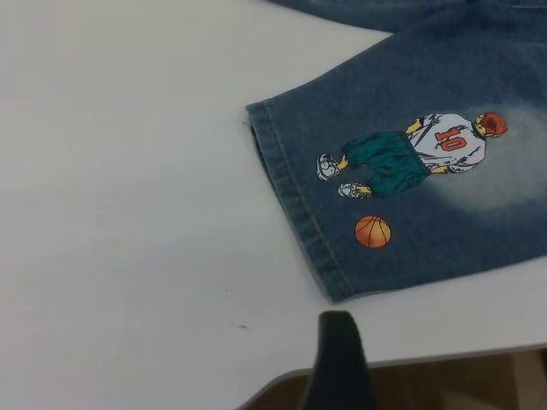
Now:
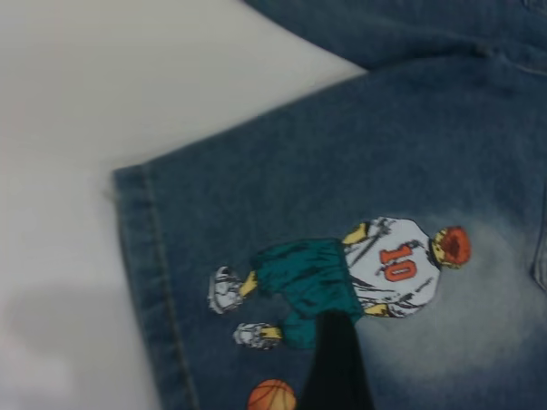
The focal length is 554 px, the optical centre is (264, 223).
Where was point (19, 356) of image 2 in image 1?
[218, 208]
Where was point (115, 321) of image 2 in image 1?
[271, 184]
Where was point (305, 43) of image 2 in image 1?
[359, 29]
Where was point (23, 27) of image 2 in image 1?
[194, 54]
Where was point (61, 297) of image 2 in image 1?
[237, 176]
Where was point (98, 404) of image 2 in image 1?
[269, 226]
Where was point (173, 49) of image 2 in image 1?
[279, 47]
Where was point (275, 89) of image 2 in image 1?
[345, 54]
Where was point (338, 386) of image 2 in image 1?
on the gripper
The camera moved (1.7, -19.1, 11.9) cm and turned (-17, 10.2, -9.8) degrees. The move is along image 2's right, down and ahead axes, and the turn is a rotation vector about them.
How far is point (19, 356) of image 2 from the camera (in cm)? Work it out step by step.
Same point in image 1: (218, 208)
Lens distortion: small
Without the rotation = (218, 208) rotated by (17, -10.2, 9.8) degrees = (129, 17)
Parallax in y = 17 - 356 = -339 px
Pixels from centre = 17 - 223 = -206 px
Depth = (focal length × move down - pixels from centre × move ahead) / parallax = (554 × (-19.1) - (-206) × 11.9) / (-339) = (-10581.4 - (-2451.4)) / (-339) = -8130 / (-339) = 24.0 cm
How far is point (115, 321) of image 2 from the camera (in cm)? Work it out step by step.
Same point in image 1: (271, 184)
Lens distortion: small
Without the rotation = (271, 184) rotated by (17, -10.2, 9.8) degrees = (190, 2)
Parallax in y = 2 - 321 = -319 px
Pixels from centre = 2 - 223 = -221 px
Depth = (focal length × move down - pixels from centre × move ahead) / parallax = (554 × (-19.1) - (-221) × 11.9) / (-319) = (-10581.4 - (-2629.9)) / (-319) = -7951.5 / (-319) = 24.9 cm
